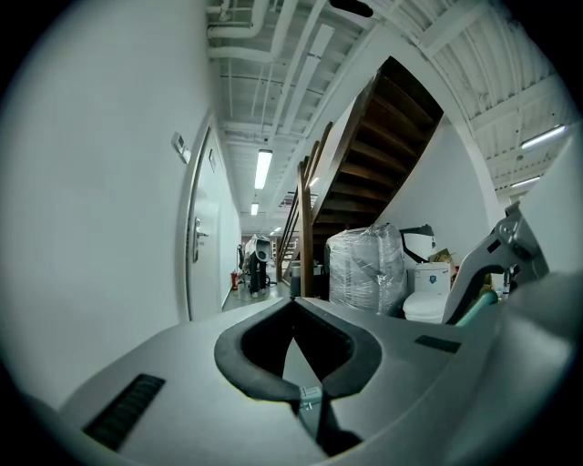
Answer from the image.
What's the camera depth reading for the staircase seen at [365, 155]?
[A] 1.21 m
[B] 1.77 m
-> B
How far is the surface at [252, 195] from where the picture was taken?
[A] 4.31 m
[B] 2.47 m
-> A
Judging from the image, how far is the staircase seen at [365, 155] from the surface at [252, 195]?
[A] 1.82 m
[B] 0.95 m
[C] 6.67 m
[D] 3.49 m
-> D
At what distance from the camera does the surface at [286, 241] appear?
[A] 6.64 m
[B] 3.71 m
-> B
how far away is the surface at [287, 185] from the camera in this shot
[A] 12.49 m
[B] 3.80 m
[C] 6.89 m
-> B
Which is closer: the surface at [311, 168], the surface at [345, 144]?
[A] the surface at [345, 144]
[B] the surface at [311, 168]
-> A
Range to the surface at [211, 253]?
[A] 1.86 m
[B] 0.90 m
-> A
